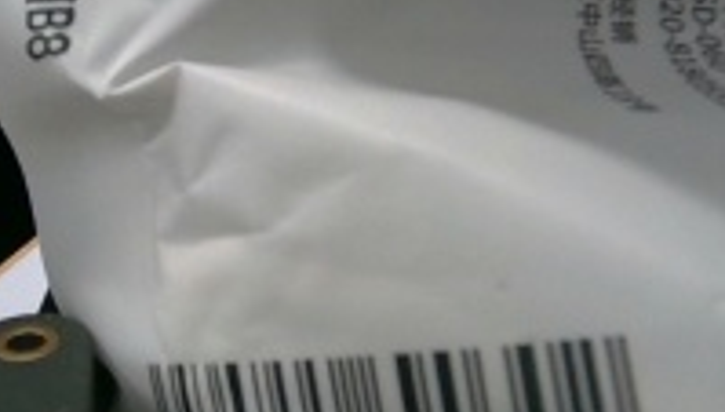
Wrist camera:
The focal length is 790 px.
[request] Tell me if the spot at x=180, y=111 is nearer to the camera than 1.2 inches. Reply YES or NO.
[reply] NO
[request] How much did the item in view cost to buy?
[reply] I can't tell its price from the photo.
[request] Along the viewing direction, how far away is the packet at pixel x=475, y=184?
[reply] about 2.6 inches
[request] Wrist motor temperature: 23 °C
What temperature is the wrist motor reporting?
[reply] 23 °C
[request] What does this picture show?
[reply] It shows a close-up of a crinkled white plastic package with a barcode and some dark printed text, beside a dark gripper-like part at the lower left.
[request] Determine the distance from the packet at pixel x=475, y=184 to the spot at x=424, y=162.
[reply] about 0.2 inches
[request] Along the viewing direction, how far away is the spot at x=424, y=162?
[reply] about 2.7 inches
